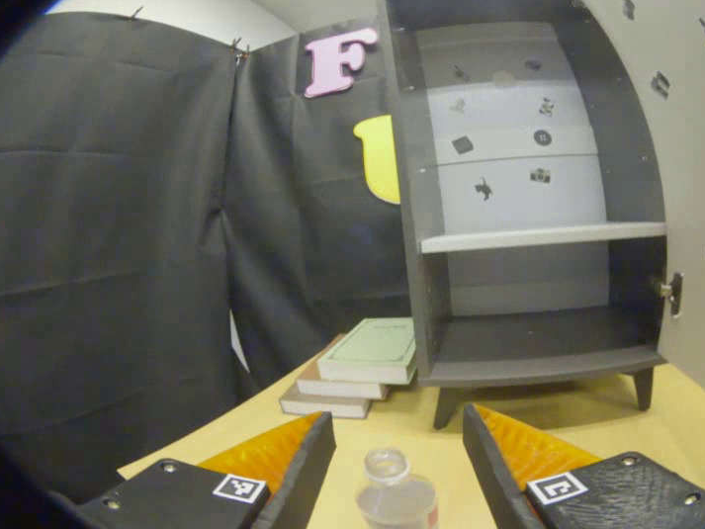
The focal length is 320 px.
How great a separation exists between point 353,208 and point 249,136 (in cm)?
55.5

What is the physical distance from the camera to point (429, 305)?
0.444 m

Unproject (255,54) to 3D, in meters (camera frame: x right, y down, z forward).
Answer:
(-0.497, -1.080, 1.108)

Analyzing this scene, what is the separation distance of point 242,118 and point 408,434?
1.306 meters

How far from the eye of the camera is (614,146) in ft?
1.317

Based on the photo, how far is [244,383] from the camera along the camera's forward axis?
1131mm

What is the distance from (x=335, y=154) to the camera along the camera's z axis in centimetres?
99.2

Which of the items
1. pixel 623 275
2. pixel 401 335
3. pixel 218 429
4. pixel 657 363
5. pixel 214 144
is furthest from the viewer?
pixel 214 144

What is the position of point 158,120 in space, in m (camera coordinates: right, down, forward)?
(-0.711, -0.558, 0.853)

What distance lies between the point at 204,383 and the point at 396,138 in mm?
1032

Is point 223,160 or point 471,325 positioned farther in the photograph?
point 223,160

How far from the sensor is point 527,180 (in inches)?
23.21

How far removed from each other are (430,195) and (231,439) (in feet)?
2.111

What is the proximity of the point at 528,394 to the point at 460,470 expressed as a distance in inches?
9.71

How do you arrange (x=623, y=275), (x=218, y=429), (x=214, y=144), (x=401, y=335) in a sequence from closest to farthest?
(x=623, y=275) < (x=218, y=429) < (x=401, y=335) < (x=214, y=144)

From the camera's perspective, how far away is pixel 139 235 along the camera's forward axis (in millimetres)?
818

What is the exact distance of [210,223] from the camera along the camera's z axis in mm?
1080

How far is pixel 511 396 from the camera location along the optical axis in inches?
19.96

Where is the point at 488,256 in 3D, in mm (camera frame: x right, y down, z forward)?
(287, -18, 622)

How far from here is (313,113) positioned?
3.326 ft

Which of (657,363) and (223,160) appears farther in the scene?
(223,160)

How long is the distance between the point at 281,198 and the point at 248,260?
0.943 feet
